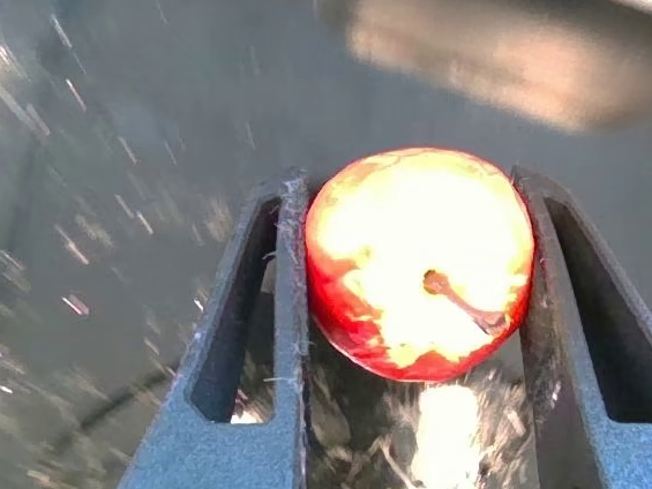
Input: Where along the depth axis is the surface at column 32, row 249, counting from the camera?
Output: ~0.201 m.
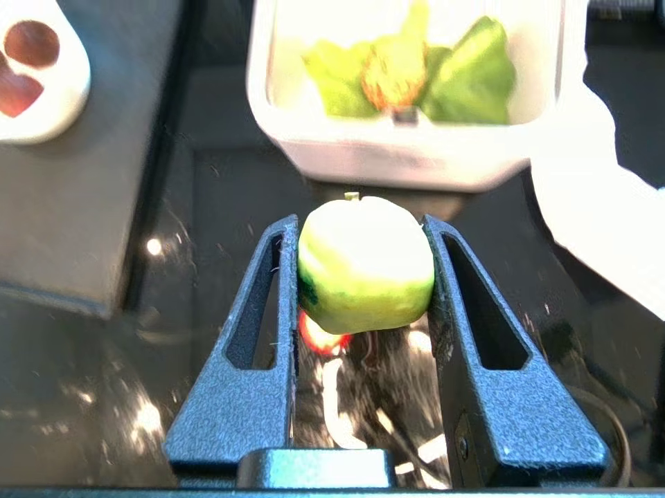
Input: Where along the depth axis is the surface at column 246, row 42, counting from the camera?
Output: ~0.348 m.
